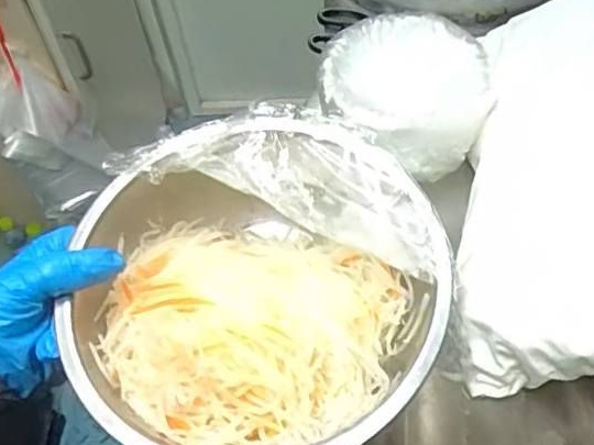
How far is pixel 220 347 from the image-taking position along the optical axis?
13.48 inches

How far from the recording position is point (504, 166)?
55.5 centimetres

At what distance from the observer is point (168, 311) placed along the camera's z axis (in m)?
0.362

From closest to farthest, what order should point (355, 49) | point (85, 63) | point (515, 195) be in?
1. point (515, 195)
2. point (355, 49)
3. point (85, 63)

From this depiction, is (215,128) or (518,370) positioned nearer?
(215,128)

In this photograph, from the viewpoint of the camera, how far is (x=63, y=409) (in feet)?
4.362

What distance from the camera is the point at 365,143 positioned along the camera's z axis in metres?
0.406

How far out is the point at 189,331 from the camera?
35.3cm

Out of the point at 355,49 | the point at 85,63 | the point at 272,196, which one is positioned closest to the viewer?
the point at 272,196

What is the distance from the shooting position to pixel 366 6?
0.808 metres

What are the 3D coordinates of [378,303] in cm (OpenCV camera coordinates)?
(5.4, 5.3, 40.6)

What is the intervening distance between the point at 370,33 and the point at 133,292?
0.392 meters

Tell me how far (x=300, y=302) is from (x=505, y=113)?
1.047 ft

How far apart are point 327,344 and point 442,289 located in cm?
7.5

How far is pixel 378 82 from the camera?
625 millimetres

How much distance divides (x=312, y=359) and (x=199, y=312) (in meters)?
0.069

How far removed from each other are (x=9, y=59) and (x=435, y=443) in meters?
1.045

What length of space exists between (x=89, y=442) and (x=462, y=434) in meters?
1.027

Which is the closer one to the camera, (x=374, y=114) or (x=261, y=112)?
(x=261, y=112)

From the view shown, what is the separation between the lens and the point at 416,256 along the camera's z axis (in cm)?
36.5

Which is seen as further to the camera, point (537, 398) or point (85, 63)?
point (85, 63)

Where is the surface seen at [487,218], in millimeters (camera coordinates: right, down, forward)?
(169, -4, 545)

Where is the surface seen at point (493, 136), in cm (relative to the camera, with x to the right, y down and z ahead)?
(18.4, -8.0, 57.5)
